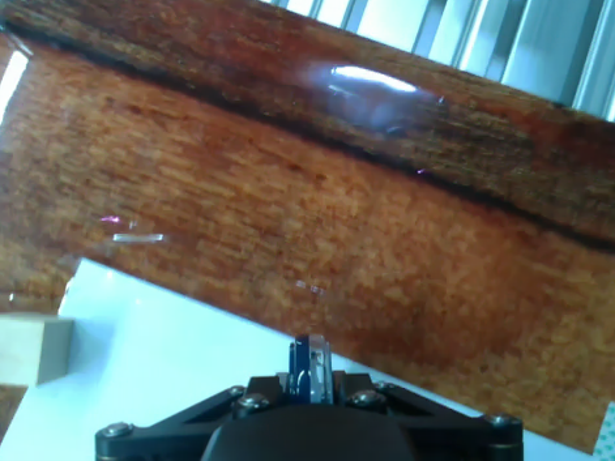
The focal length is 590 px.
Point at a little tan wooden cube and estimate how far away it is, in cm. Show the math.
Location: (24, 337)
Opposite edges: (20, 386), (27, 313)
Size in pixels = √((27 − 20)² + (386 − 313)²) = 73 px
Physical size ≈ 3.2 cm
Distance = focal length × physical size / size in pixels = 590 × 3.2 / 73 = 25.9 cm
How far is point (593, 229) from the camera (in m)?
0.29
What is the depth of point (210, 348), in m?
0.29
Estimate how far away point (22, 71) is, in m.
0.32
